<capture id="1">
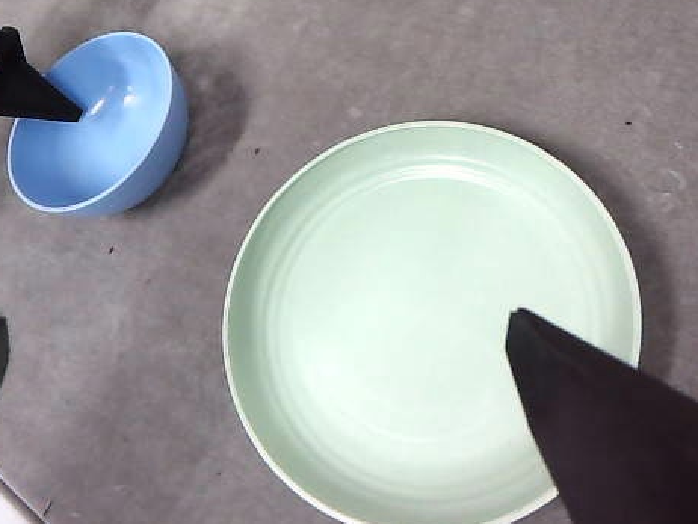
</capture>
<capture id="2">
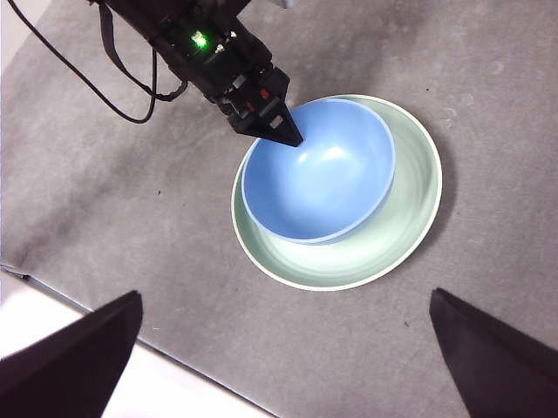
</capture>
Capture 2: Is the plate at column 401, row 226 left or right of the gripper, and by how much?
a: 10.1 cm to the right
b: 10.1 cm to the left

a

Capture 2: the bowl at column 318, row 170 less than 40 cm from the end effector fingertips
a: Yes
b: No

a

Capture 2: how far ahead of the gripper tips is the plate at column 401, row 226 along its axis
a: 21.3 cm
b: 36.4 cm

a

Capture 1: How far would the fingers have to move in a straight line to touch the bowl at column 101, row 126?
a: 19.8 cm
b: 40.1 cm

b

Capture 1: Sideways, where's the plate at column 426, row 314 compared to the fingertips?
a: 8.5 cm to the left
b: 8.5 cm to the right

b

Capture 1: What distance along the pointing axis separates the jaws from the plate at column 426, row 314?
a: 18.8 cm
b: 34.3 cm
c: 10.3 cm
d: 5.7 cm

a

